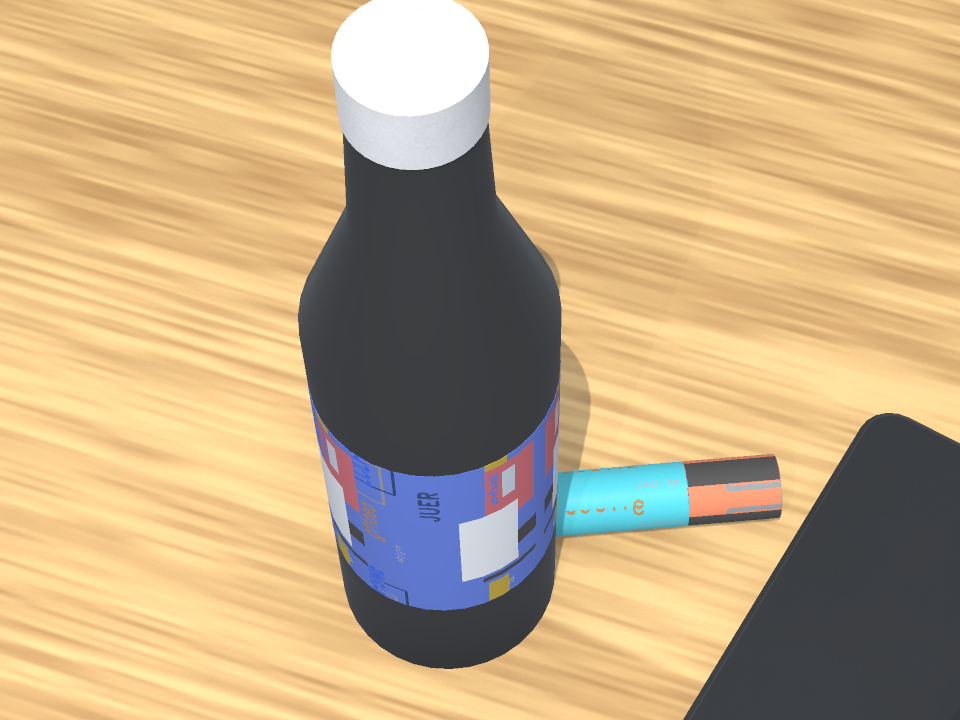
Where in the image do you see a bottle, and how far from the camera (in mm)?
(432, 351), 450 mm

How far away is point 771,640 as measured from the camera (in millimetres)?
576

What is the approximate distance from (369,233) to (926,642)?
22.9cm

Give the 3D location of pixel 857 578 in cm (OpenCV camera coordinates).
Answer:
(10.5, 6.1, 58.5)

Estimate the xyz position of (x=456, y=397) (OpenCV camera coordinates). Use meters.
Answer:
(-0.005, 0.008, 0.459)

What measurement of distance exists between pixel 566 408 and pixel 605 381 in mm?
15

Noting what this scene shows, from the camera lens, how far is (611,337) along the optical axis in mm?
636

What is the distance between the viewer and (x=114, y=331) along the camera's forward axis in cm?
64.1

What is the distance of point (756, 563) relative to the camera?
59.7 centimetres

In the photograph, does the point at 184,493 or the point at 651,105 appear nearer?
the point at 184,493

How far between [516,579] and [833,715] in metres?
0.095

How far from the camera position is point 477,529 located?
0.511 meters

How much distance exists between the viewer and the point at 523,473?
501 millimetres

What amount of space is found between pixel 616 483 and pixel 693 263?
0.091m

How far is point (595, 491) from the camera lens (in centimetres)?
58.9

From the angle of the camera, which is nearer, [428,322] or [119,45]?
[428,322]

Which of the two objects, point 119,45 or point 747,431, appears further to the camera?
point 119,45

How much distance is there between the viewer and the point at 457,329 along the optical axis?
448mm
